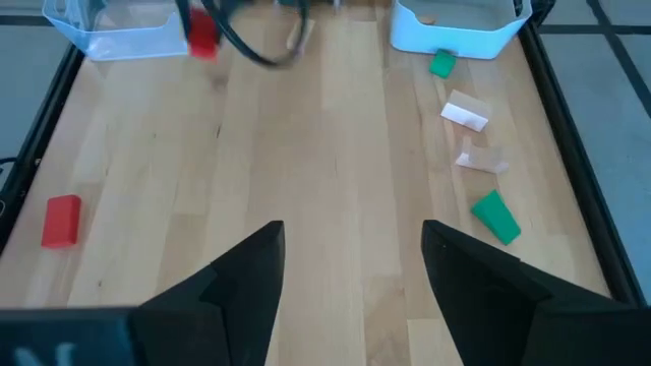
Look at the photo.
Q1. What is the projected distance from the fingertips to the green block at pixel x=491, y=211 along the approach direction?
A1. 27.0 cm

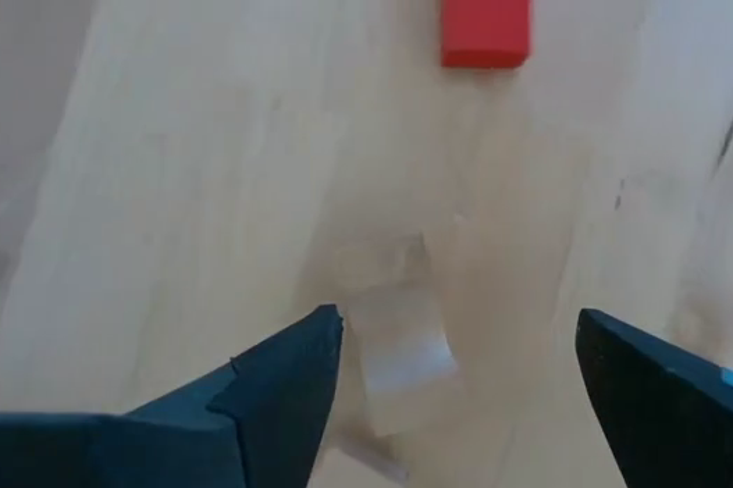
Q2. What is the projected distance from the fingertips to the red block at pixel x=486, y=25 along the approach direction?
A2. 8.3 cm

